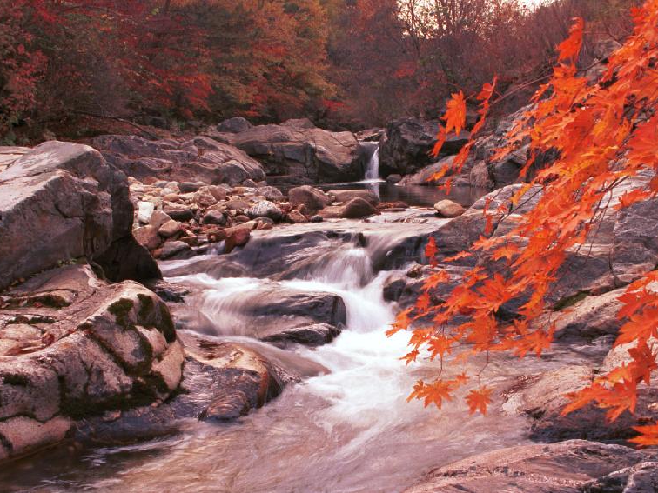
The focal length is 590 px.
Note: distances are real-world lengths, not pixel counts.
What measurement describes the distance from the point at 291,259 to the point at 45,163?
3.53 m

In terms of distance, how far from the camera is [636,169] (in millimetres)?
1746

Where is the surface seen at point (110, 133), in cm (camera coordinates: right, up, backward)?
(-642, 332, -1742)

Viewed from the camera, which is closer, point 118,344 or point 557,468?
point 557,468

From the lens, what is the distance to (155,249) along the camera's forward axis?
9520mm

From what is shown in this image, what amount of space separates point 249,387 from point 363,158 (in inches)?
728

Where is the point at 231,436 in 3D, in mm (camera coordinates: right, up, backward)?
(-677, -1312, -4107)

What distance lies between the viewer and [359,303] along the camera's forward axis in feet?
24.5

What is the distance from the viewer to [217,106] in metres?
24.6

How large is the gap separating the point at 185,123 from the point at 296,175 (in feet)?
16.6

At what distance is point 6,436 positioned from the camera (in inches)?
142

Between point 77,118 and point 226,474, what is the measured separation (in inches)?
630

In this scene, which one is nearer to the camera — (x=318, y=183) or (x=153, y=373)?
(x=153, y=373)

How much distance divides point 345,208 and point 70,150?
584 cm

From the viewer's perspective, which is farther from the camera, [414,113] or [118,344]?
[414,113]

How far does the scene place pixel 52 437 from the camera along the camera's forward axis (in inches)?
150

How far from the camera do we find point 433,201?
1425 centimetres

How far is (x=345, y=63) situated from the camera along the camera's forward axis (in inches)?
1313

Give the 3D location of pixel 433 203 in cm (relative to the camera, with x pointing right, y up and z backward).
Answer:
(241, 98, -1361)

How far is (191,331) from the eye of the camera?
647 centimetres

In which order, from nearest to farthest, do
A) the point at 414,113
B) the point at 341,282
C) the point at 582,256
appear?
the point at 582,256, the point at 341,282, the point at 414,113

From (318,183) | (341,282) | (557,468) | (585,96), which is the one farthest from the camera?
(318,183)

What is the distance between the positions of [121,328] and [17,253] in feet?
5.65
